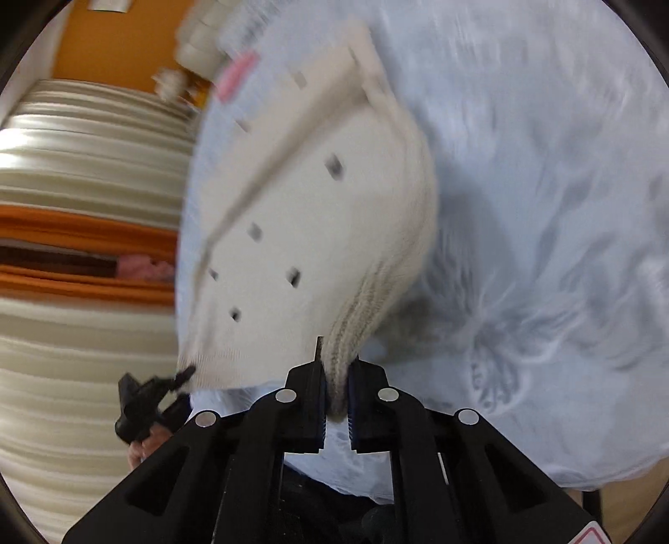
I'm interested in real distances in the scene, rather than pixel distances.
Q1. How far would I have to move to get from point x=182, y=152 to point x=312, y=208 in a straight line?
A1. It's about 74.4 inches.

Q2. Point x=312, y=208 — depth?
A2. About 10.8 inches from the camera.

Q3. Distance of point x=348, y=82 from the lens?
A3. Somewhere near 10.5 inches.

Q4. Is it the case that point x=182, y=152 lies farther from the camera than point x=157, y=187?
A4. yes

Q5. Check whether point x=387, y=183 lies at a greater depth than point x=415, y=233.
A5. yes

